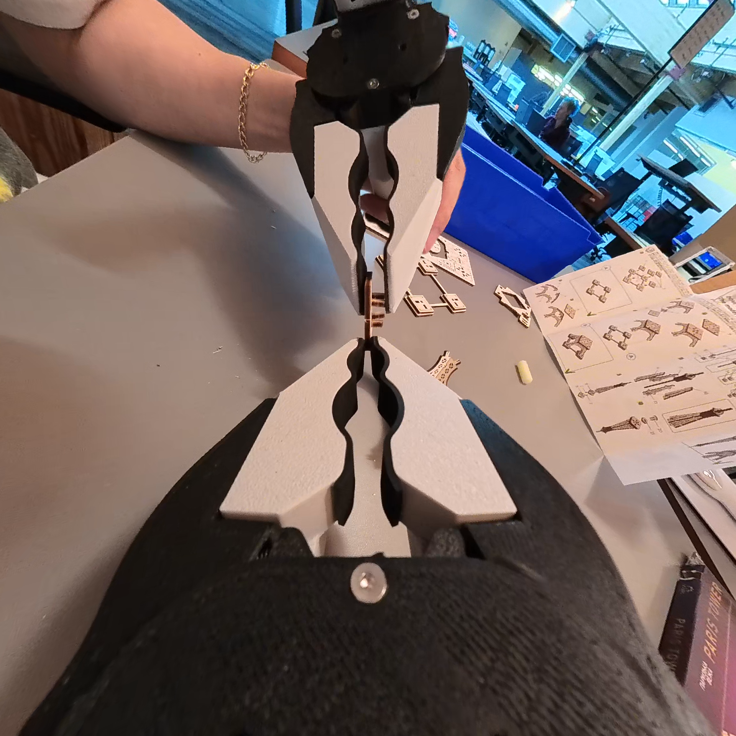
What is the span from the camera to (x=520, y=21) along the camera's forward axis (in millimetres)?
4714

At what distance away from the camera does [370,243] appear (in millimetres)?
345

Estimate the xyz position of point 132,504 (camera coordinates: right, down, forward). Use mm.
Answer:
(-96, 55, 125)

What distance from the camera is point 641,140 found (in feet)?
16.372

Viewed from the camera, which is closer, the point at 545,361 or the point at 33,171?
the point at 33,171

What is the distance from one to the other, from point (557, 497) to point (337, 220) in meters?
0.144

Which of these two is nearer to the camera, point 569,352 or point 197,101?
point 197,101

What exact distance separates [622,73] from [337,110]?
7.439 meters

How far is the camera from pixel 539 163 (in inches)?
113.23

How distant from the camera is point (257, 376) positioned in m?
0.185

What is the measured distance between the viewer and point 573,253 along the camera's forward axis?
48.4cm

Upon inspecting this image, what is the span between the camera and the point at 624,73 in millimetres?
4720

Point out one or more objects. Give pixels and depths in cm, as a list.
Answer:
- grey table (159, 318): 17.7 cm
- pale peg (524, 372): 32.2 cm

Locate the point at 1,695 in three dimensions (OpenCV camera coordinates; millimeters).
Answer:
(-104, 93, 88)

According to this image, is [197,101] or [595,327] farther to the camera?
[595,327]

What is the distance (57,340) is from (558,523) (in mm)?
208

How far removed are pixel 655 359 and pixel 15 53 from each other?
0.664 meters

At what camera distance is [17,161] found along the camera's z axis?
208mm
